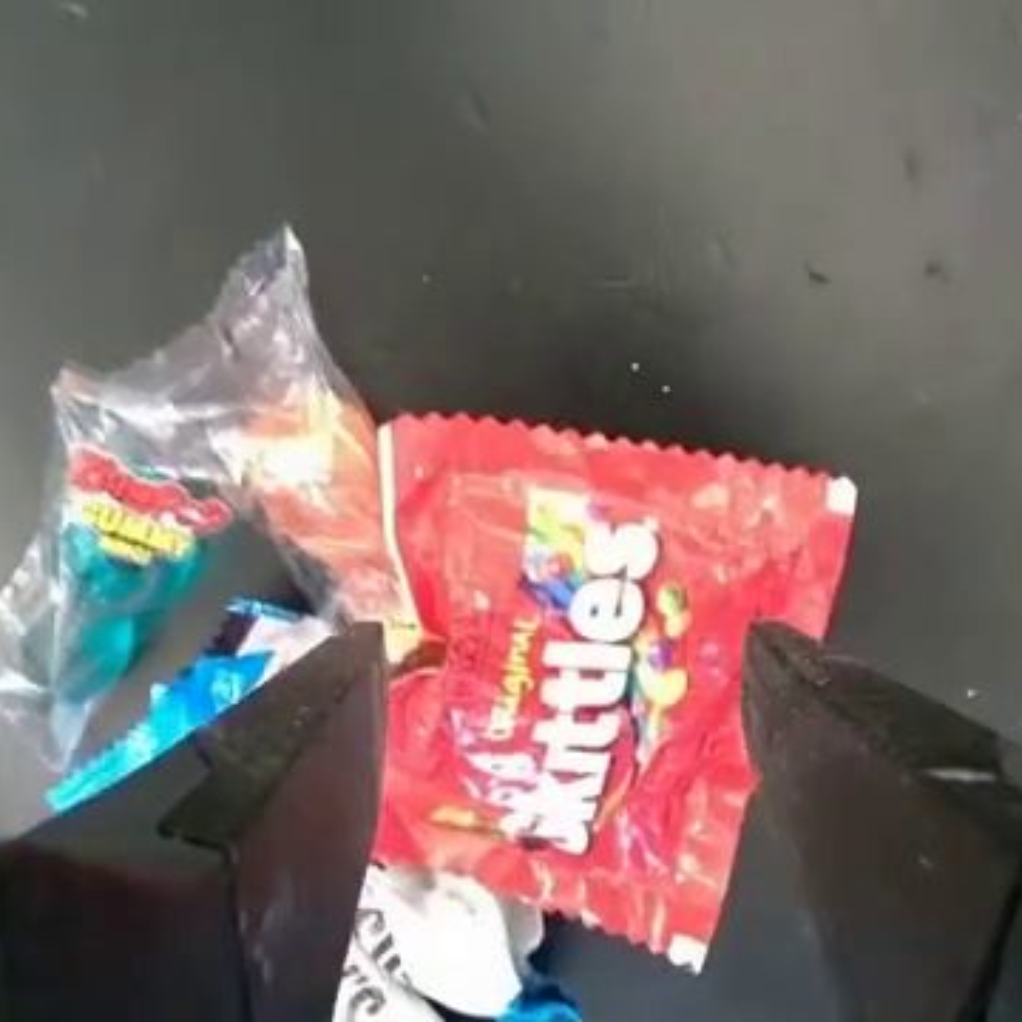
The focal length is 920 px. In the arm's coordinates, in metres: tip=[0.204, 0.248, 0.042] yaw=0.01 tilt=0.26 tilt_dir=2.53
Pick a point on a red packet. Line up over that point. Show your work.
Red packet: pixel (577, 668)
Where the gripper would land: (597, 601)
Error right in the picture ≈ -0.002 m
Error up in the picture ≈ -0.010 m
Picture right, in the arm's axes = (cos(yaw), sin(yaw)) = (cos(0.01), sin(0.01)) = (1.000, 0.010)
Picture up, in the arm's axes = (-sin(yaw), cos(yaw)) = (-0.010, 1.000)
Move = error right × picture right + error up × picture up = -0.002 × (1.000, 0.010) + (-0.010) × (-0.010, 1.000) = (-0.002, -0.010) m
Goal = tip + move = (0.204, 0.248) + (-0.002, -0.010) = (0.202, 0.238) m
Length of the move = √((-0.002)² + (-0.010)²) = 0.010 m
Lined up before moving (within 0.02 m)? 0.010 < 0.02, so yes
